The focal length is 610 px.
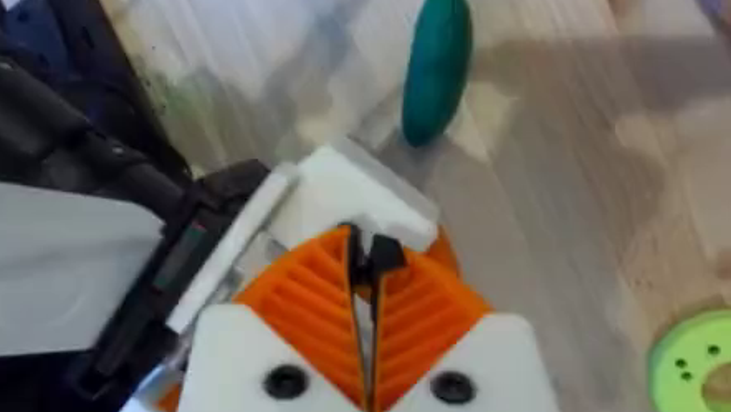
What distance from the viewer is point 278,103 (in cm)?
39.6

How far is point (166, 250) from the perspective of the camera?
0.687ft

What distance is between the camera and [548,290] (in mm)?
380

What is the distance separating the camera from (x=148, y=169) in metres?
0.236

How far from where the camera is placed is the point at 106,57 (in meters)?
0.409

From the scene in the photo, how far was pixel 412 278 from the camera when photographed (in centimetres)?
17.3

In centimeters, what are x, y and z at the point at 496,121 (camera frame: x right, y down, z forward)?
(7.9, -5.1, 36.6)

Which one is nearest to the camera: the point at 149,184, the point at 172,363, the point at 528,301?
the point at 149,184

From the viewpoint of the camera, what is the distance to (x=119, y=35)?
0.413 metres

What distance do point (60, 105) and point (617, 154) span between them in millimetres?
291

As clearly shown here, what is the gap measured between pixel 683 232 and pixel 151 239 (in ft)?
0.976

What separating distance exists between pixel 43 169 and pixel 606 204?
0.296m

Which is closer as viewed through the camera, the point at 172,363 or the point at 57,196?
the point at 57,196

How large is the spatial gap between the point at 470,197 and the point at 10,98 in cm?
25.4

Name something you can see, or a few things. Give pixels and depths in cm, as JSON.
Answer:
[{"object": "vegetable", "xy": [439, 57], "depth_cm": 33.8}]

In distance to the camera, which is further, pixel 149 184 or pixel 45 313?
pixel 149 184

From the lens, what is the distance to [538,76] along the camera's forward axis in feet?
1.164

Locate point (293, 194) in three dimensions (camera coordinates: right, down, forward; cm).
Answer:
(-2.5, -0.4, 21.0)
